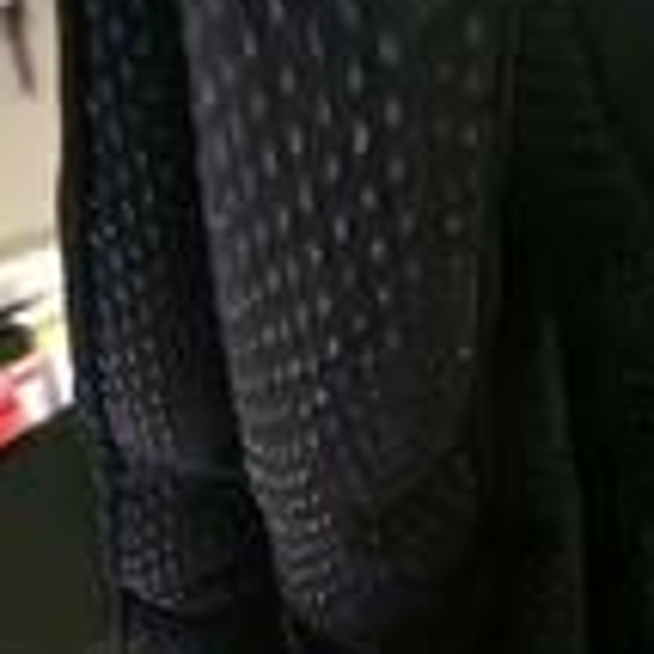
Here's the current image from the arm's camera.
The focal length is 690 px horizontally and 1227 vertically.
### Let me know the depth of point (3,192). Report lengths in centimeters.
~202.1 centimeters

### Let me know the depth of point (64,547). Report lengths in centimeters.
~82.3 centimeters

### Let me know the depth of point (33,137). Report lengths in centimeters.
~208.5 centimeters

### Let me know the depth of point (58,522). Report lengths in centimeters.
~82.2 centimeters

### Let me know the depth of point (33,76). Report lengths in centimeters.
~210.3 centimeters

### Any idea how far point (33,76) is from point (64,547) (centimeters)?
~148.4 centimeters

